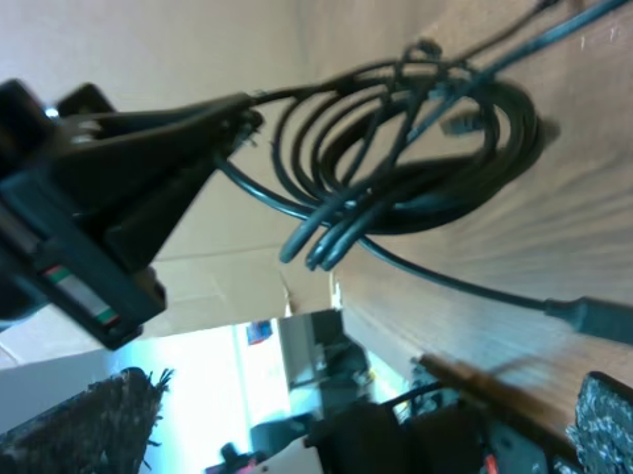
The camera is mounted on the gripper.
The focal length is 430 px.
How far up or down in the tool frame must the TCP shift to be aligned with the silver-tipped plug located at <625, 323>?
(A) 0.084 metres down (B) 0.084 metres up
A

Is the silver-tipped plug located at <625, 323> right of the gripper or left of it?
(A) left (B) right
B

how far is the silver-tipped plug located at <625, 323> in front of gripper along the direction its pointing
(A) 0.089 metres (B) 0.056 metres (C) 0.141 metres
C

